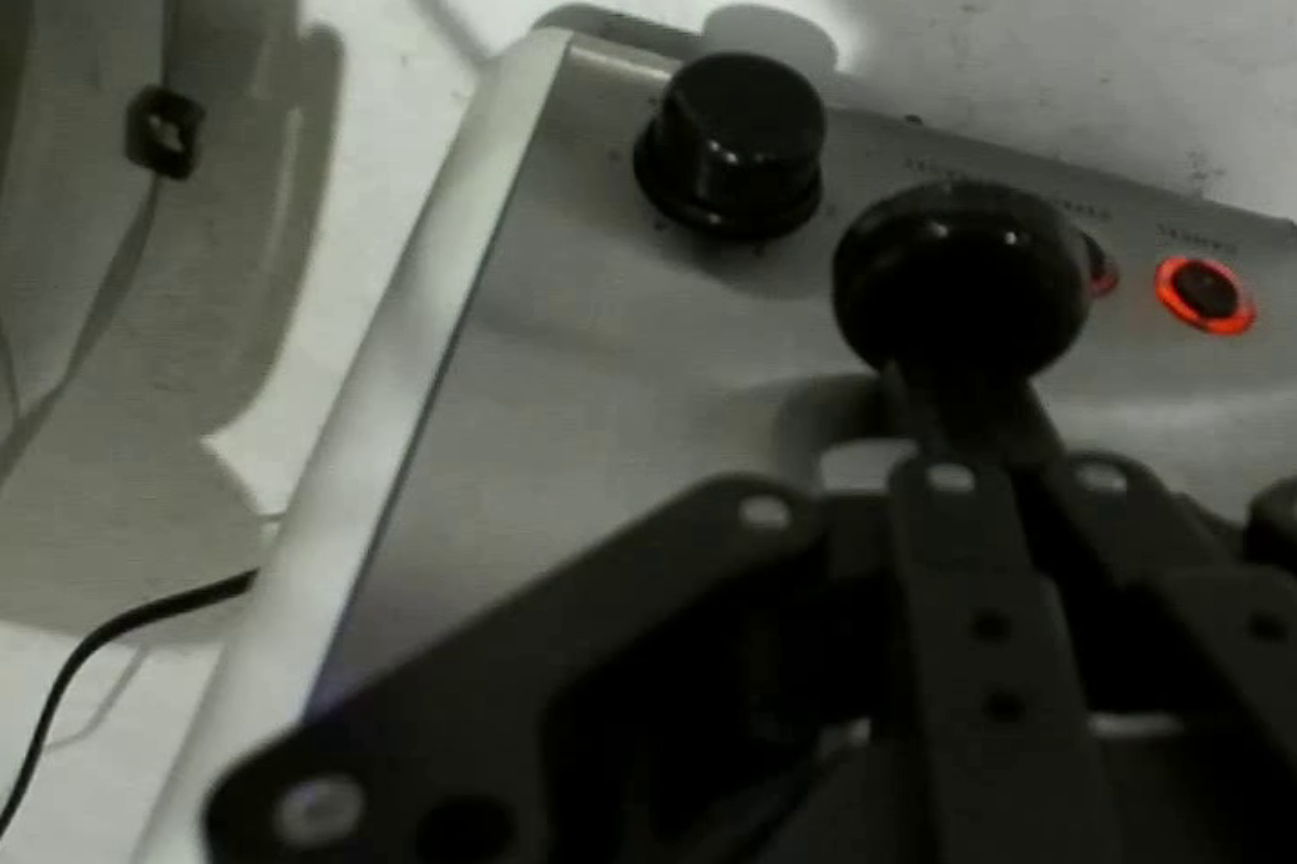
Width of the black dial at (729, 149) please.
0.028 metres
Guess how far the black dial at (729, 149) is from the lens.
0.192 metres
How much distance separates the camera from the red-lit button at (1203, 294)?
0.210 metres
